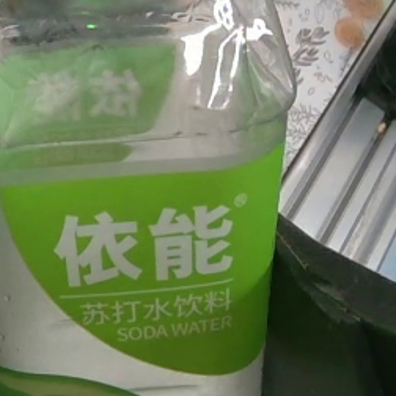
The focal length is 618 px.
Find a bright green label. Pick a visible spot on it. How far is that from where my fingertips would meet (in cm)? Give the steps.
Where the fingertips would meet: pixel (121, 201), depth ≈ 14.9 cm
Bright green label: pixel (162, 288), depth ≈ 9.2 cm
Ahead = object depth - fingertip depth = 9.2 - 14.9 = -5.7 cm
Right of the fingertips ≈ 0.6 cm
Down from the fingertips ≈ 0.6 cm
Total distance = sqrt(ahead^2 + right^2 + down^2) = sqrt((-5.7)^2 + 0.6^2 + 0.6^2) = 5.8 cm
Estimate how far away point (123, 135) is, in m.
0.084
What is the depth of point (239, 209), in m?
0.091
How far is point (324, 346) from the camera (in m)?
0.077
